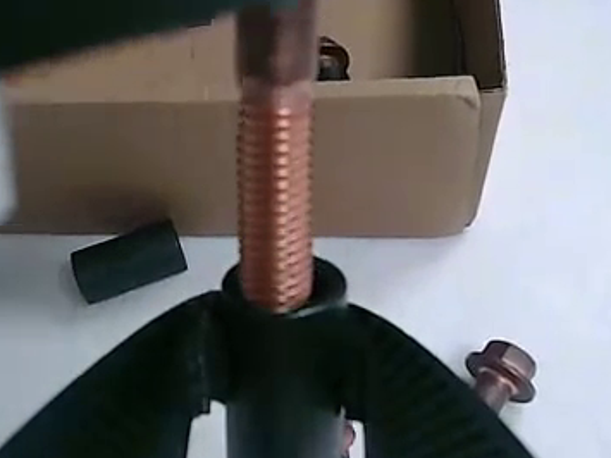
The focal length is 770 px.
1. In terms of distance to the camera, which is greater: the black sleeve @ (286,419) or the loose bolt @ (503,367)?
The loose bolt.
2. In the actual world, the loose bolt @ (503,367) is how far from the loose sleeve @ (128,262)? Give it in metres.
Roughly 0.117 m.
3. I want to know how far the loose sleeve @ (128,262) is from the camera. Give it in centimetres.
Roughly 24.2 cm.
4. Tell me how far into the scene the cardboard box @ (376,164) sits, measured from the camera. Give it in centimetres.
Roughly 22.7 cm.
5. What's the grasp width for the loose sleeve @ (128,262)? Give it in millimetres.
Roughly 17 mm.
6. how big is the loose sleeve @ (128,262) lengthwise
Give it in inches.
Roughly 1.3 in.
